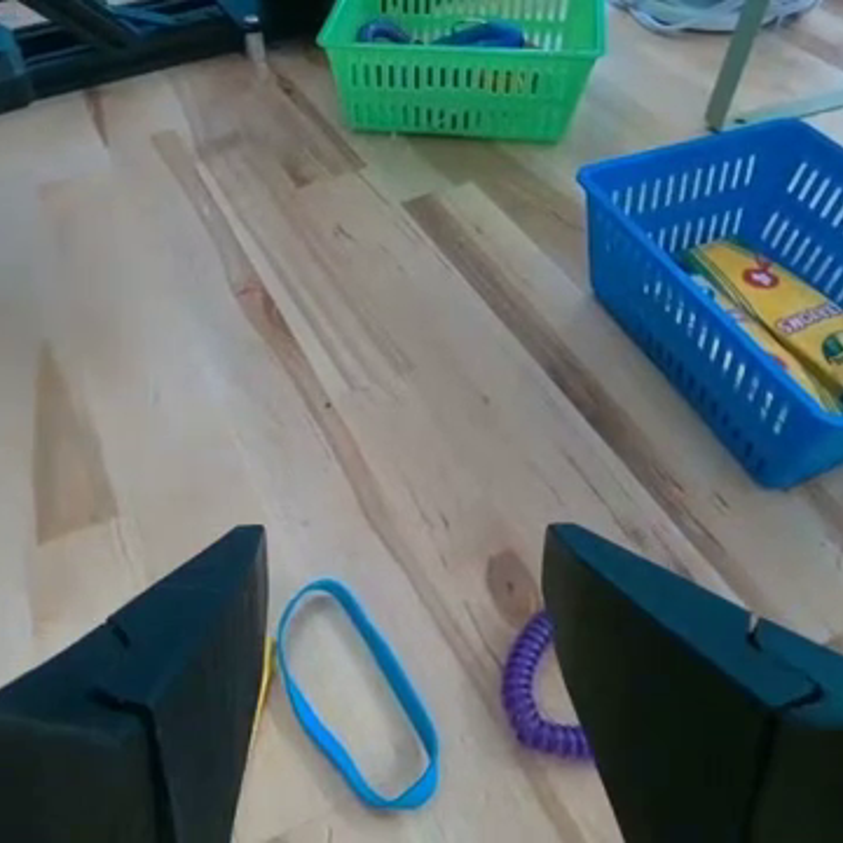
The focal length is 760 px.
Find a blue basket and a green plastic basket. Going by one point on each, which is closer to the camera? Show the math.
Blue basket: pixel (762, 186), depth ≈ 34.6 cm
Green plastic basket: pixel (476, 92), depth ≈ 41.7 cm
Compare the depths: 34.6 < 41.7
Answer: blue basket
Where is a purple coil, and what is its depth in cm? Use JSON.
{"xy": [558, 738], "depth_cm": 21.9}
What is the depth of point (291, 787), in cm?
22.1
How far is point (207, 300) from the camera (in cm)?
36.2
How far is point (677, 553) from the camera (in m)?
0.26
